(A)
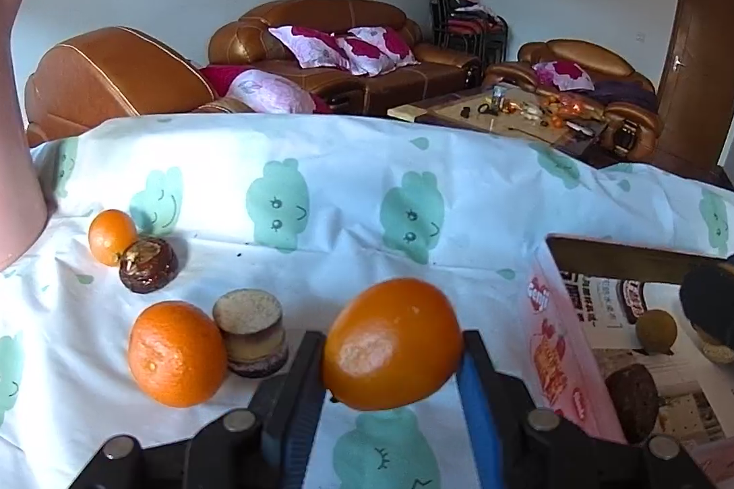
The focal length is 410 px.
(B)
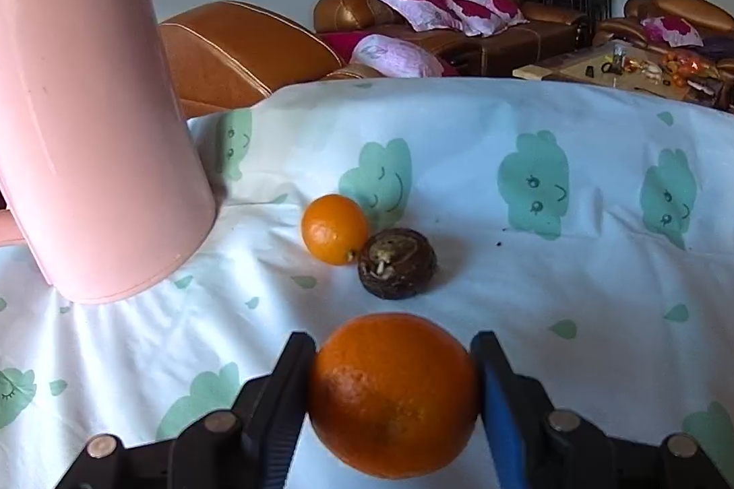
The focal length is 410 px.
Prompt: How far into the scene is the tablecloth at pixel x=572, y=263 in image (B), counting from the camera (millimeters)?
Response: 208 millimeters, roughly.

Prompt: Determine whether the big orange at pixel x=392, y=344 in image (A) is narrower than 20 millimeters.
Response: no

